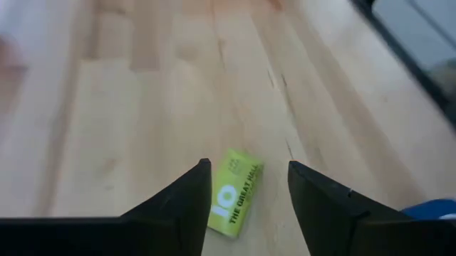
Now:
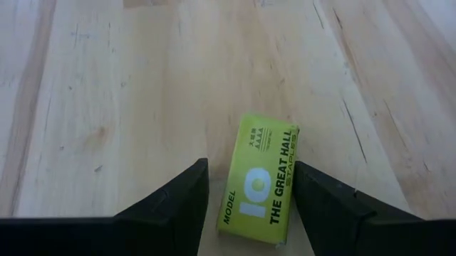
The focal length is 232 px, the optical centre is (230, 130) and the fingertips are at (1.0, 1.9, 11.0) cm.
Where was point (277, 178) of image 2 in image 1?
[240, 194]
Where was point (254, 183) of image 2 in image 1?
[225, 194]
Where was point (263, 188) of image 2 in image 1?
[230, 199]
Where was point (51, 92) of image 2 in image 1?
[75, 133]
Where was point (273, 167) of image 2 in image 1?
[240, 186]
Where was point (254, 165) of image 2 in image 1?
[228, 183]
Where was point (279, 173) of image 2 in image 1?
[243, 191]
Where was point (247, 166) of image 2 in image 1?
[223, 182]
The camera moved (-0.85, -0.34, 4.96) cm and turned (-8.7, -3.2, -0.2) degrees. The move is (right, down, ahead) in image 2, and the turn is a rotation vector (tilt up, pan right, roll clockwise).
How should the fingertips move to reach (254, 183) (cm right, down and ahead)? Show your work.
In image 1: (225, 194)
Lens distortion: small
Corrected for the turn = (225, 194) rotated by (8.7, 3.2, 0.2) degrees = (238, 157)
Parallax in y = 157 - 183 = -26 px
Pixels from centre = 157 - 130 = 27 px
Depth = (focal length · move down - pixels from centre · move ahead) / parallax = (232 · (-0.34) - 27 · 4.96) / (-26) = (-78.88 - 133.92) / (-26) = -212.8 / (-26) = 8.2 cm
Right of the camera = (x - centre x) · depth / focal length = (254 - 230) · 8.2 / 232 = 0.8 cm
Down from the camera = (y - centre y) · depth / focal length = (183 - 130) · 8.2 / 232 = 1.9 cm
Offset = (right, down, depth) - fingertips = (0.8, 1.9, 8.2) - (1.0, 1.9, 11.0) = (-0.2, 0.0, -2.8) cm
Is that point where the fingertips would close? maybe
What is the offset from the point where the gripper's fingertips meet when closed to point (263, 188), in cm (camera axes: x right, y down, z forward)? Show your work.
In image 1: (230, 199)
Lens distortion: small
Corrected for the turn = (230, 199) rotated by (8.7, 3.2, 0.2) degrees = (243, 162)
Parallax in y = 162 - 188 = -26 px
Pixels from centre = 162 - 130 = 32 px
Depth = (focal length · move down - pixels from centre · move ahead) / parallax = (232 · (-0.34) - 32 · 4.96) / (-26) = (-78.88 - 158.72) / (-26) = -237.6 / (-26) = 9.1 cm
Right of the camera = (x - centre x) · depth / focal length = (263 - 230) · 9.1 / 232 = 1.3 cm
Down from the camera = (y - centre y) · depth / focal length = (188 - 130) · 9.1 / 232 = 2.3 cm
Offset = (right, down, depth) - fingertips = (1.3, 2.3, 9.1) - (1.0, 1.9, 11.0) = (0.3, 0.4, -1.9) cm
Is that point where the fingertips would close? yes
